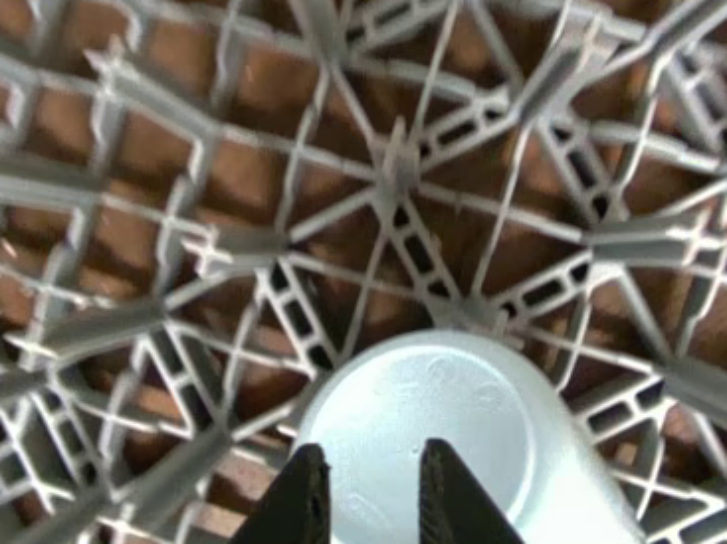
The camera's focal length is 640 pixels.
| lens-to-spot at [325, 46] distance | 21.4 cm. |
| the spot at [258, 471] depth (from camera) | 24.9 cm. |
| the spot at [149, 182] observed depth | 25.1 cm. |
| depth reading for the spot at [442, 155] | 23.1 cm. |
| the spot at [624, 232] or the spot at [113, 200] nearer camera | The spot at [624, 232]. |
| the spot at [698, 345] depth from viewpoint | 23.9 cm. |
